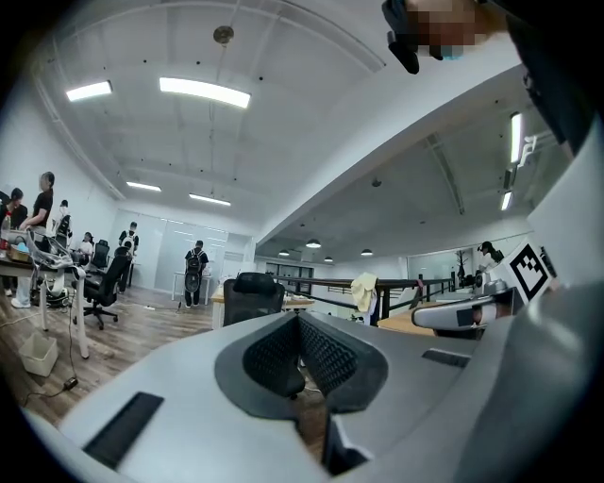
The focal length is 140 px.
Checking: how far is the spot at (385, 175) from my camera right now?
2.61 m
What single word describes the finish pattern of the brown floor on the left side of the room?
Wood-grain
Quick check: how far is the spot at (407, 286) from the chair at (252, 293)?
1.50 m
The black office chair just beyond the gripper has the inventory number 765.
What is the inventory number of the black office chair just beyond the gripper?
The inventory number of that chair is 765.
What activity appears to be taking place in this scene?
Several people appear to be standing or working around desks in an indoor workspace.
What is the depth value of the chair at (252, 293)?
1.10 m
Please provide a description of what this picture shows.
The picture is a wide-angle view of a bright, white-walled office with people, desks and black chairs, seen past a grey and black gripper in the foreground.
